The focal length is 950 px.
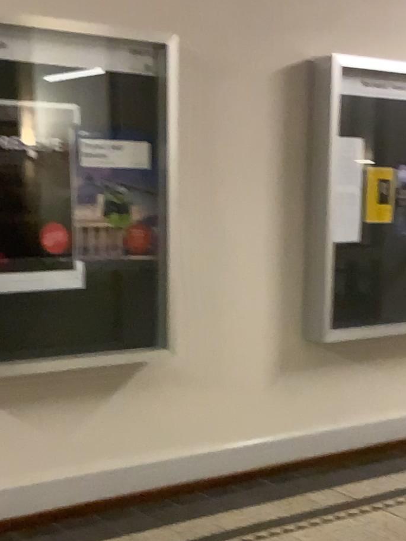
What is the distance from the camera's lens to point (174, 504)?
4.50 meters

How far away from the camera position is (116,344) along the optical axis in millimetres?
4396

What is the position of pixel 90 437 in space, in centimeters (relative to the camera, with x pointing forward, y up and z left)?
(445, -79, 53)

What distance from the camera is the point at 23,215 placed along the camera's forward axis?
411 cm

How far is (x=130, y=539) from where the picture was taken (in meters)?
4.05

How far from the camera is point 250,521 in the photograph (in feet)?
14.0

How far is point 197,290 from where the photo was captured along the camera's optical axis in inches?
186

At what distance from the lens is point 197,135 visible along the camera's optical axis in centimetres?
470

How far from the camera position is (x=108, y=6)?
4355 mm

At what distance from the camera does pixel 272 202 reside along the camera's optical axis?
16.4 ft
